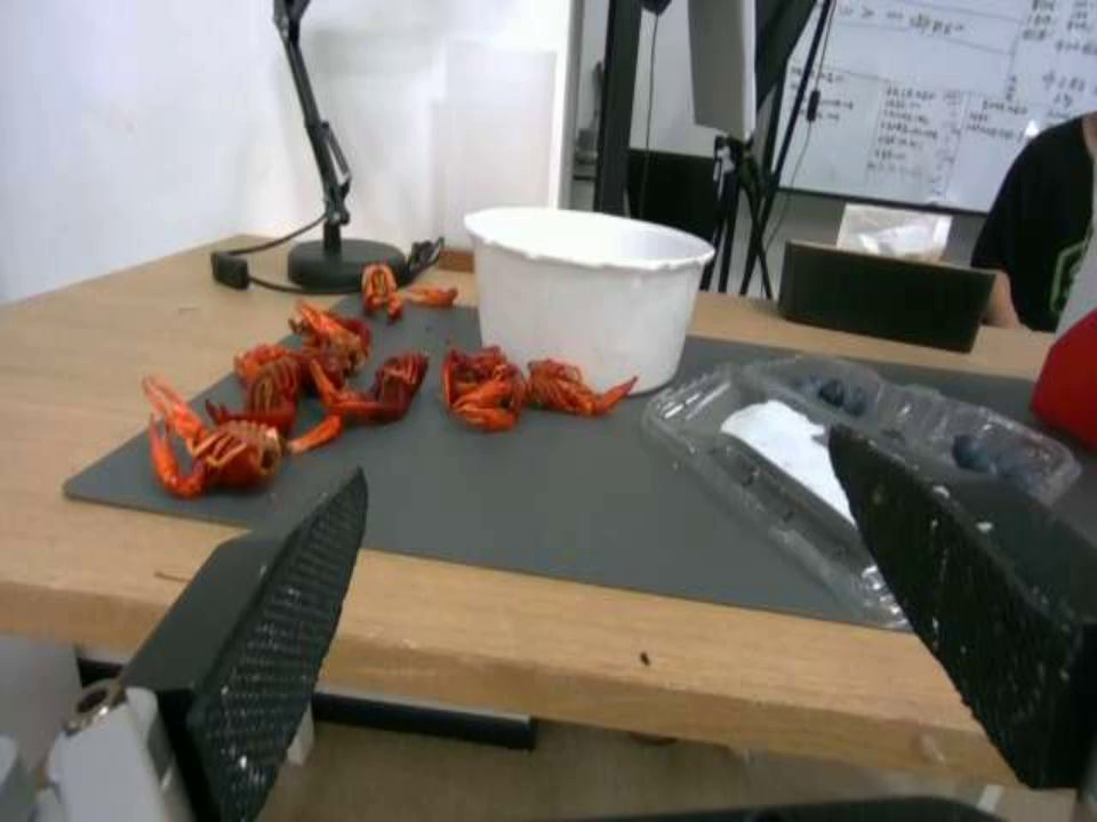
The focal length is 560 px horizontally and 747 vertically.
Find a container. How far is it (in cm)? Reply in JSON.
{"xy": [589, 289], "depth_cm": 41.8}
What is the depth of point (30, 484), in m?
0.305
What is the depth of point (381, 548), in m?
0.286
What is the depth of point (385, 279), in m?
0.616
